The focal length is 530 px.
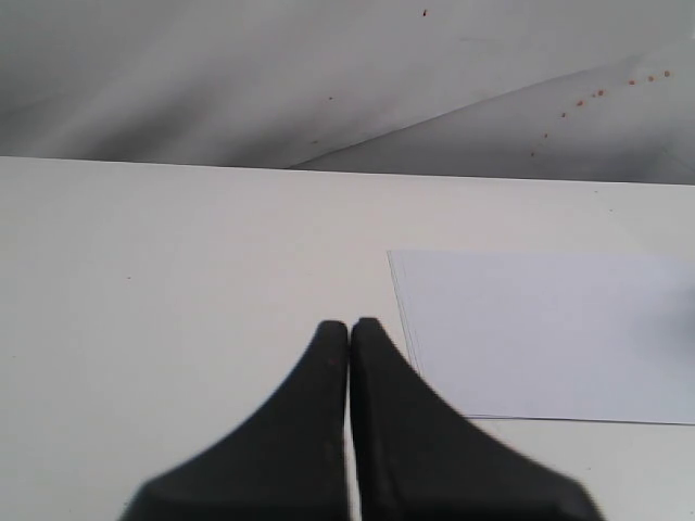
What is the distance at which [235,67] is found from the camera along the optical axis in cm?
72.5

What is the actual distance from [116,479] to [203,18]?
565 millimetres

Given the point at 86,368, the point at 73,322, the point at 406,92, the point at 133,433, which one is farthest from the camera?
the point at 406,92

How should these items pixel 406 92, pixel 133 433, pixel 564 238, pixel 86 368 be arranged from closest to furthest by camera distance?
pixel 133 433
pixel 86 368
pixel 564 238
pixel 406 92

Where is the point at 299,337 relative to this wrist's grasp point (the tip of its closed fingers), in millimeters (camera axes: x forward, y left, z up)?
(302, 39, -47)

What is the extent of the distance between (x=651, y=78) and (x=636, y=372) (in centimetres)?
54.3

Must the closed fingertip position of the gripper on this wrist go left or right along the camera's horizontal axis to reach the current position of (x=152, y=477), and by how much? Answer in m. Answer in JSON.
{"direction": "left", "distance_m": 0.113}

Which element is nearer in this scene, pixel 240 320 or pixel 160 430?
pixel 160 430

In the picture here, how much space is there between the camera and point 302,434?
0.070 meters

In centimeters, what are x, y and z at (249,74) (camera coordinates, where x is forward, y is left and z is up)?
(73.1, 13.2, 22.1)

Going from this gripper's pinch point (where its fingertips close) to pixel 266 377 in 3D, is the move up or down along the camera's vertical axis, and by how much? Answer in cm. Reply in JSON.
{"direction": "down", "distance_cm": 6.9}

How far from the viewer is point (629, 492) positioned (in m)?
0.325

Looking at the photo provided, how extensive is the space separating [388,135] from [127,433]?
57.5cm

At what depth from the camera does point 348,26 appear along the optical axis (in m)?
0.704

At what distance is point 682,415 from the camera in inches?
14.96

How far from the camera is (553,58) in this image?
75.3 centimetres

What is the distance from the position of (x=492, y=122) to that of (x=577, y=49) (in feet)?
0.475

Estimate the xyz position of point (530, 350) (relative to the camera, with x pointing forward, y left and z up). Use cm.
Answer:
(42.8, -14.7, -9.0)

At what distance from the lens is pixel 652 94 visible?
0.797 m

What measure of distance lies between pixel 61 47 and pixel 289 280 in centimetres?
47.3

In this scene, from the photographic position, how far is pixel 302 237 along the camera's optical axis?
1.816 ft

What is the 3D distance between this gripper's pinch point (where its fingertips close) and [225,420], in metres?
0.259

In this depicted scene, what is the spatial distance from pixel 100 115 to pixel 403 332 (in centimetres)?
55.8

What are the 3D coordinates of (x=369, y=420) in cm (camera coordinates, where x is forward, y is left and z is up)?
(7.8, -0.3, -2.7)

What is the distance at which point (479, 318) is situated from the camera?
45.7cm

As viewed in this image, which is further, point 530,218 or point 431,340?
point 530,218
